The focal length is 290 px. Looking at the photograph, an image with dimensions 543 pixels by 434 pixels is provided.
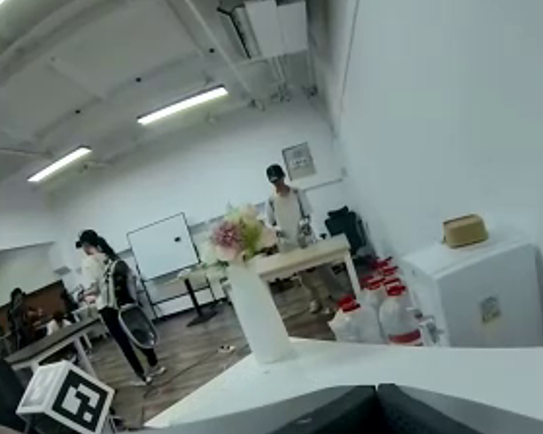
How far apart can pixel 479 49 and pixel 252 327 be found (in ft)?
2.931

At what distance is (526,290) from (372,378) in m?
0.474

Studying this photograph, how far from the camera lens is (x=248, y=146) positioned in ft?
17.973

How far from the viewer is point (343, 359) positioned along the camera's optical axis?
21.08 inches

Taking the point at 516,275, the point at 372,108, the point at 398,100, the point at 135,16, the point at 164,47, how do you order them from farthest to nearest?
the point at 164,47 > the point at 135,16 > the point at 372,108 > the point at 398,100 > the point at 516,275

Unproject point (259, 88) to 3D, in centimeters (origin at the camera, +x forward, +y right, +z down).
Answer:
(501.7, -27.3, -219.0)

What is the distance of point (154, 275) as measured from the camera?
5784mm

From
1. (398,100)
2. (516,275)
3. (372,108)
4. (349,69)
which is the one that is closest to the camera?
(516,275)

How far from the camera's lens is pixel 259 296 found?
66.8 centimetres

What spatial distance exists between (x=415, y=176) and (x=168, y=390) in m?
2.905

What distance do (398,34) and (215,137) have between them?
4774 millimetres

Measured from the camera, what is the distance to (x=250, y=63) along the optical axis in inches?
165.47

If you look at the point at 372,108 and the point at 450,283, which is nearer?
the point at 450,283

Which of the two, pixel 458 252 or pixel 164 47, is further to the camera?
pixel 164 47

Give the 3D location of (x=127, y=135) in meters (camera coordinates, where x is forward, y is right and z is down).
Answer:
(5.539, -2.718, -1.495)

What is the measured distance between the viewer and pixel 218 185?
5580 millimetres

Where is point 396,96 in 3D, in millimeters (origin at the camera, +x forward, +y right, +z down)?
(1345, 596, -630)

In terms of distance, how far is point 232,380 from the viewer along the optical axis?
2.060 ft

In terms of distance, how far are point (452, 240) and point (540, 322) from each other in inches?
13.48

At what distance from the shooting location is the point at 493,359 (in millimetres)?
325

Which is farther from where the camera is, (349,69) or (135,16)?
(135,16)

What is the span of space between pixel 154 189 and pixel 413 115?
211.22 inches

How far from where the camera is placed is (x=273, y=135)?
17.769 feet
